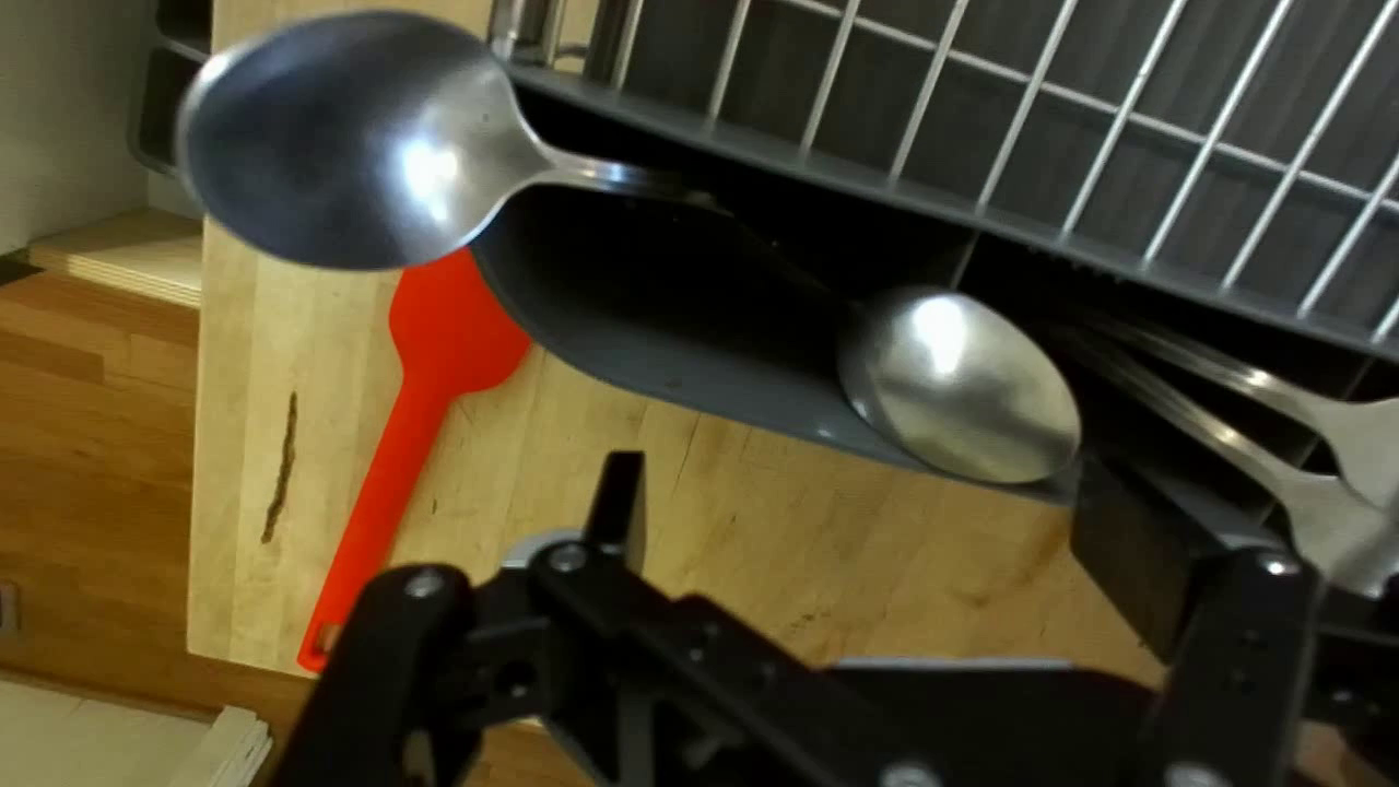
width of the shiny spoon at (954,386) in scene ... 3 centimeters
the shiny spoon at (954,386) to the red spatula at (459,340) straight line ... 22 centimeters
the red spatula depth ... 32 centimeters
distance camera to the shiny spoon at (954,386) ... 17 centimeters
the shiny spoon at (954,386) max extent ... 6 centimeters
